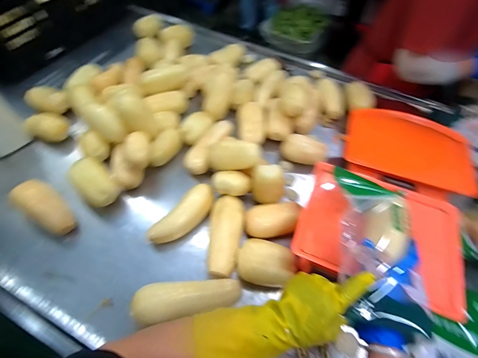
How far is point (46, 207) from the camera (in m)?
0.567
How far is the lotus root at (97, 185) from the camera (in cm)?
64.2
